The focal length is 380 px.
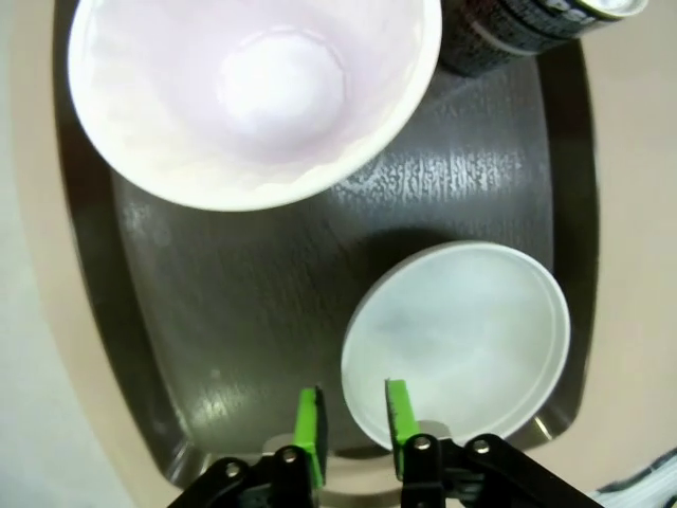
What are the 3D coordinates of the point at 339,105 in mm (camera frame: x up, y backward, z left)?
(77, -180, 0)

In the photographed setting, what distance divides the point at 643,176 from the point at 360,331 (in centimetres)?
22.2

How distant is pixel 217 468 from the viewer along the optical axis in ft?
0.34

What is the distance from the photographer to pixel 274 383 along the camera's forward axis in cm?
22.1

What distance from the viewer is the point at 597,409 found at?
244 millimetres

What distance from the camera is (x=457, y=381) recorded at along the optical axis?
189 millimetres

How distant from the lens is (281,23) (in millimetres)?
162

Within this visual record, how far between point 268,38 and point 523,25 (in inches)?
4.92

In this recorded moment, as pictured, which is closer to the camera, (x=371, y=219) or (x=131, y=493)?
(x=371, y=219)

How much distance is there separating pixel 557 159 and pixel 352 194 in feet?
0.40

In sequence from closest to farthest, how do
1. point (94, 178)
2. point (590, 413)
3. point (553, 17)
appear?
point (553, 17) → point (94, 178) → point (590, 413)

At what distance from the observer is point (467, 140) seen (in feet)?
0.62

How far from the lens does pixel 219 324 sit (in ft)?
0.69

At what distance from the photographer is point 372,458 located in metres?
0.24

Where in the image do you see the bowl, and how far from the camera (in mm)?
(456, 343), 185 mm

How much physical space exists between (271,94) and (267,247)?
79 millimetres

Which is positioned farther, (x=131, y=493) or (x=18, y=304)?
(x=131, y=493)

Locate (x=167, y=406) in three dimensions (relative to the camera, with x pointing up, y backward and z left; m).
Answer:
(-0.095, -0.220, 0.111)
